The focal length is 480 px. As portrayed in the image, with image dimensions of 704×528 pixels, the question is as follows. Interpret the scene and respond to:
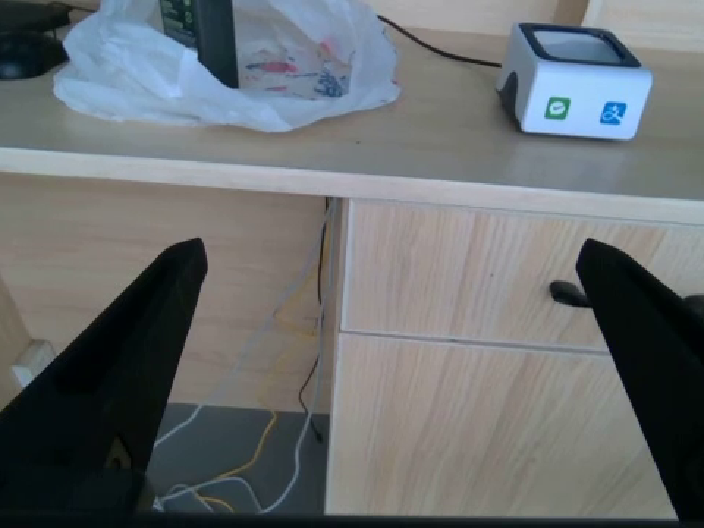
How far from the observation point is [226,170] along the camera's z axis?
33.6 centimetres

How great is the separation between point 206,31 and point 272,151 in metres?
0.130

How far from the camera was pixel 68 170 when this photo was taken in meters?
0.342

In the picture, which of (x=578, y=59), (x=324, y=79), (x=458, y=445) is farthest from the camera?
(x=458, y=445)

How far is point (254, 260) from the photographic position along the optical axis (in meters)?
0.929

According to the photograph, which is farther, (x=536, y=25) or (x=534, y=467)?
(x=534, y=467)

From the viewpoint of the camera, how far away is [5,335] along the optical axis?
1038 mm

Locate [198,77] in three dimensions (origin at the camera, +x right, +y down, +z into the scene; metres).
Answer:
(-0.098, -0.119, 0.307)

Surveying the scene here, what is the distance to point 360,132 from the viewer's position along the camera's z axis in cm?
37.7

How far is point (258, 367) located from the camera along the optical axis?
112.0 centimetres

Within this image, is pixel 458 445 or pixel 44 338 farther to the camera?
pixel 44 338

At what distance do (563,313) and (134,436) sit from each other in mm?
384

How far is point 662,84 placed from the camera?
0.530 meters

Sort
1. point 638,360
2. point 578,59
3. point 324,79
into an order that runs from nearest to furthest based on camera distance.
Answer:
point 638,360 → point 578,59 → point 324,79

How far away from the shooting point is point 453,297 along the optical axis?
1.300ft

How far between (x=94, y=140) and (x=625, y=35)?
74.7 centimetres

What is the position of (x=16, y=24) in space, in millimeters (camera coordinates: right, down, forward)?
(-380, -272, 548)

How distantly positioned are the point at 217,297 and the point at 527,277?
0.746 meters

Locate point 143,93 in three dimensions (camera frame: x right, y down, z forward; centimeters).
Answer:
(-15.3, -12.4, 35.2)

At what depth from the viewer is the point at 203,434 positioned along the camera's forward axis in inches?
44.92

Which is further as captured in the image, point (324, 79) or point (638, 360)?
point (324, 79)

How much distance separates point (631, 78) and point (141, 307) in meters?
0.406

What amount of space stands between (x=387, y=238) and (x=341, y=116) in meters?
0.114
